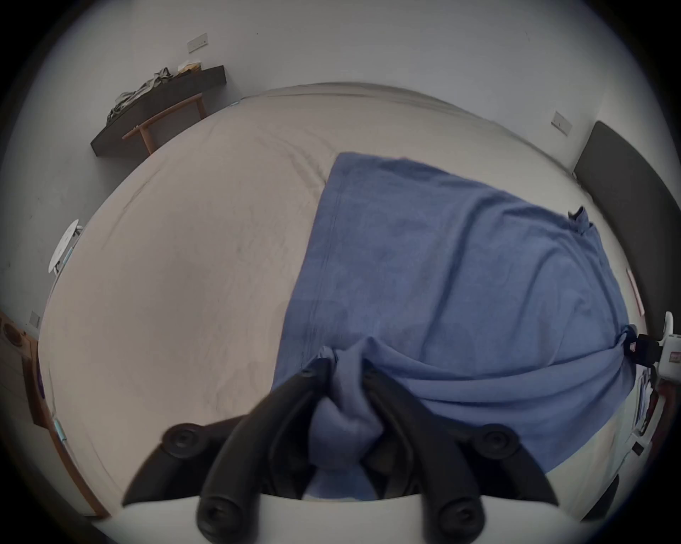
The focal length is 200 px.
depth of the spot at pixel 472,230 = 7 in
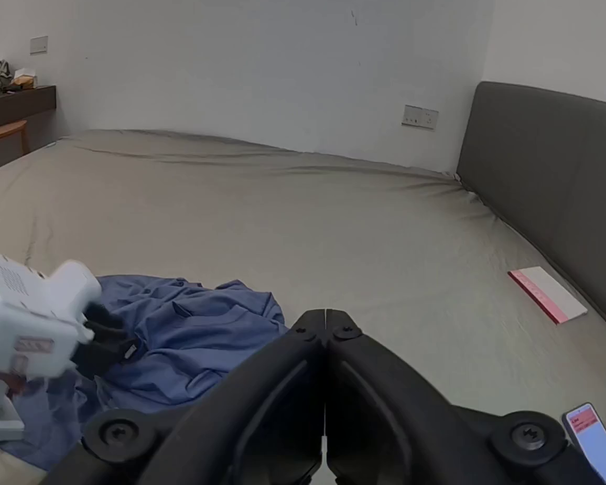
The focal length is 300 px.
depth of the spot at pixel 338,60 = 44 in
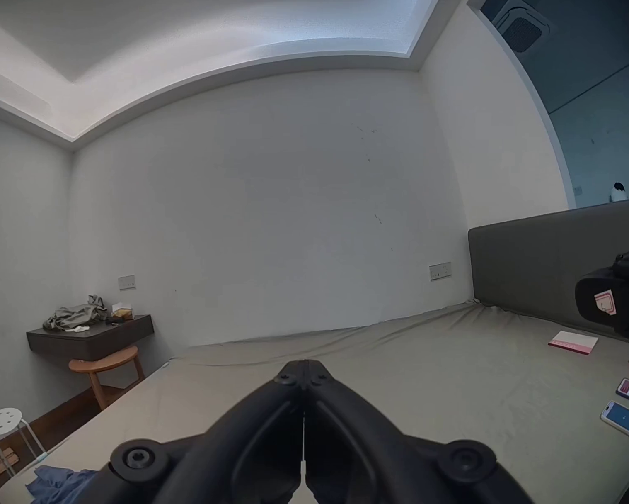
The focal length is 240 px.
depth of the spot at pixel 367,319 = 56 in
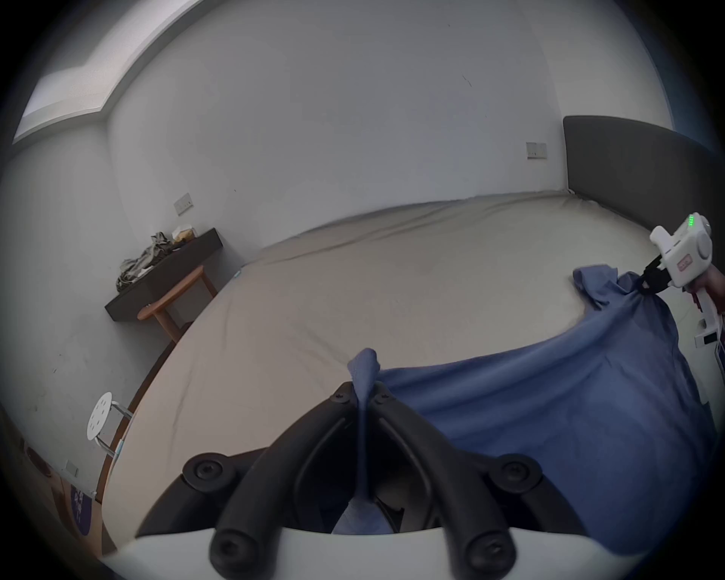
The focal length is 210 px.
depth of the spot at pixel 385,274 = 22 in
